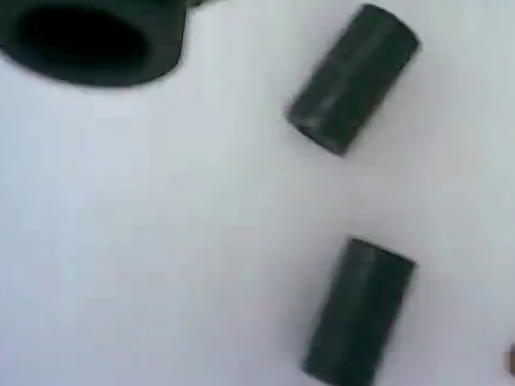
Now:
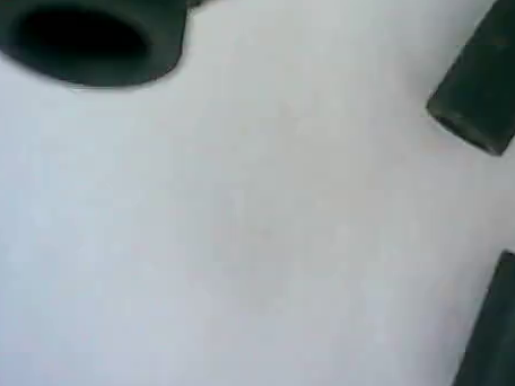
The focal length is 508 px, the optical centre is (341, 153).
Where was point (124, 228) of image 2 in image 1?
[203, 209]
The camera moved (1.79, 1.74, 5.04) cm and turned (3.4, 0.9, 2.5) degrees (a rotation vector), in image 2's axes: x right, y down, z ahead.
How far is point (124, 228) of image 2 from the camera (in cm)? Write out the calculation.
Same point in image 1: (203, 209)
Lens distortion: small
With the camera's turn undone = (203, 209) rotated by (-3.4, -0.9, -2.5) degrees = (196, 246)
Disparity in x = 196 - 124 = 72 px
Pixels from centre = 196 - 341 = -145 px
Depth = (focal length × move right - pixels from centre × move ahead) / disparity = (508 × 1.79 - (-145) × 5.04) / 72 = (909.32 - (-730.8)) / 72 = 1640.12 / 72 = 22.8 cm
